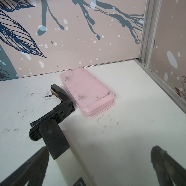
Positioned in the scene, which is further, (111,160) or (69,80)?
(69,80)

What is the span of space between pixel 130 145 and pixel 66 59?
0.403 m

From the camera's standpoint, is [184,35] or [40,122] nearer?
[40,122]

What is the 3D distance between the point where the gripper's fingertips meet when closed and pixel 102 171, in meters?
0.102

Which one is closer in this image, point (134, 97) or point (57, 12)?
point (134, 97)

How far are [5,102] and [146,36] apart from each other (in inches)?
21.56

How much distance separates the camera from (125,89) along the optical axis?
0.304 metres

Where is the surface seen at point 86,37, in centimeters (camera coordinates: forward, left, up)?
(42.3, 2.3, 21.1)

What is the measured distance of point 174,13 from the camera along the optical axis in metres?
0.283

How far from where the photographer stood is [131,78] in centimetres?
34.0

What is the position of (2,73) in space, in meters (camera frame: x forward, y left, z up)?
(0.476, 0.382, 0.079)

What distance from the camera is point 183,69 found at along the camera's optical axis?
0.286m

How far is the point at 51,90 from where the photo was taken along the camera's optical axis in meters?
0.321

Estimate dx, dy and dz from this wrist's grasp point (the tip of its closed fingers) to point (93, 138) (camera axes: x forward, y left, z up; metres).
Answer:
(0.117, 0.005, -0.036)

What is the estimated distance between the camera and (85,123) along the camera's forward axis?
240mm

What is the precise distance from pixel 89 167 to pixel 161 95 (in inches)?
9.34

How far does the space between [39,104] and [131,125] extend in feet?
0.831

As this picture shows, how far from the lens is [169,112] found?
0.228 meters

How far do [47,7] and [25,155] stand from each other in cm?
41.5

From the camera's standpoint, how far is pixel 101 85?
28.3 centimetres

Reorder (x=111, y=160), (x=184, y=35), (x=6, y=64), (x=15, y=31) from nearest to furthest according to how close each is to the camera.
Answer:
(x=111, y=160), (x=184, y=35), (x=15, y=31), (x=6, y=64)

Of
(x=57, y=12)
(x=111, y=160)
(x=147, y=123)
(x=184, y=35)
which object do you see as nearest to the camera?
(x=111, y=160)

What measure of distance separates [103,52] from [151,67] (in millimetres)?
222

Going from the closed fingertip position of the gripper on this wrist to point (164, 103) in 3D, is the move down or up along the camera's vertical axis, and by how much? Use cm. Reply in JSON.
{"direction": "up", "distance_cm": 2.5}

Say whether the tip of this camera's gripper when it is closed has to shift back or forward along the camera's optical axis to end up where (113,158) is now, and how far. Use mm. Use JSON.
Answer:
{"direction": "forward", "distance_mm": 85}

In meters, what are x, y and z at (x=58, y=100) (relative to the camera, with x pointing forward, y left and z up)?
(0.310, 0.099, -0.021)

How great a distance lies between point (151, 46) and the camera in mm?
418
